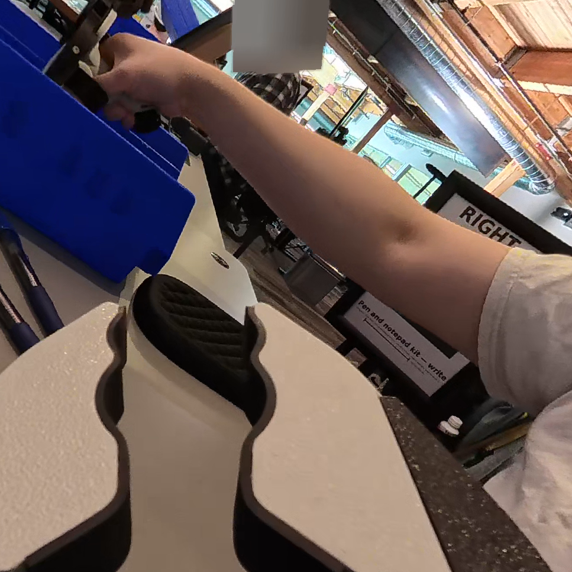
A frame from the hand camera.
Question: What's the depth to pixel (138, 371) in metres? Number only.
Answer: 0.308

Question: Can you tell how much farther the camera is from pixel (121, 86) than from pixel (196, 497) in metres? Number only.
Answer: 0.181

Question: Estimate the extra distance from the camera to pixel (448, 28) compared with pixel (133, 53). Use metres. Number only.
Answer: 5.354

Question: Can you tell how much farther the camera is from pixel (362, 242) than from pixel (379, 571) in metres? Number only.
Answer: 0.400

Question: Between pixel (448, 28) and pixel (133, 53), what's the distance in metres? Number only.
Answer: 6.116

